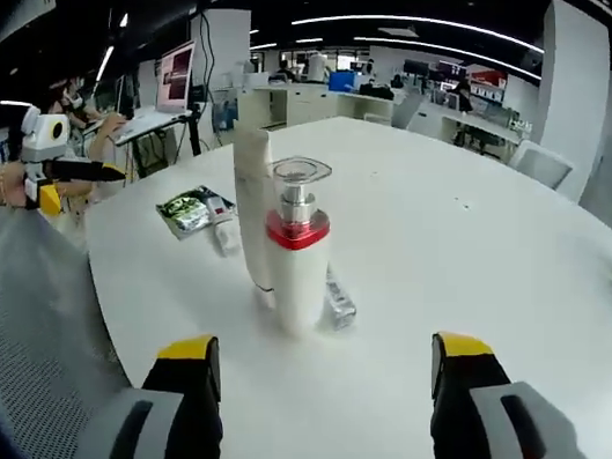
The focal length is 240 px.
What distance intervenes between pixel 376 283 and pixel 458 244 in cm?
17.9

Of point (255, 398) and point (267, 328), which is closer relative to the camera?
point (255, 398)

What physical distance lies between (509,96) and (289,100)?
5.397 m

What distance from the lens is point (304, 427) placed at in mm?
156

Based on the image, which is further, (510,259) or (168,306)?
(510,259)

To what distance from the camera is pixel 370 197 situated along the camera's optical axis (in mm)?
465

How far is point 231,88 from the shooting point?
11.385 feet

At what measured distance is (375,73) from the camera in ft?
15.885

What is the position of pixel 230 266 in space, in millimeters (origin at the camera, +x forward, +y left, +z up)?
(314, 101, -49)

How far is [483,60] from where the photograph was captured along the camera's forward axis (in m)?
3.685

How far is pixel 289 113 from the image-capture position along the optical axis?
2981 millimetres

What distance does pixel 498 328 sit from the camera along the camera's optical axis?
213 millimetres

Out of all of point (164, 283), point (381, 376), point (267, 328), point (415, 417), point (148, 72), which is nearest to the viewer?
point (415, 417)

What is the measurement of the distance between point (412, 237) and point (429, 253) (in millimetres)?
42

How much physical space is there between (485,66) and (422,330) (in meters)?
6.818

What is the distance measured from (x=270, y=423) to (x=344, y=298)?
144 mm

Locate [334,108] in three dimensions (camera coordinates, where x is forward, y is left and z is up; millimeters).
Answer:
(2488, -303, 1360)

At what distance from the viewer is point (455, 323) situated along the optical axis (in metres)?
0.232

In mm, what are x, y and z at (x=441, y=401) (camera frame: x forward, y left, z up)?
(63, -48, -64)

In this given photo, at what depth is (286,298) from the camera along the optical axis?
19.6 cm

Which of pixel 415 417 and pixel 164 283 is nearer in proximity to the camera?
pixel 415 417

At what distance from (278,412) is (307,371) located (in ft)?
0.161

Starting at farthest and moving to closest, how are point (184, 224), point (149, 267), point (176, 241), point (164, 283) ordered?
point (184, 224), point (176, 241), point (149, 267), point (164, 283)
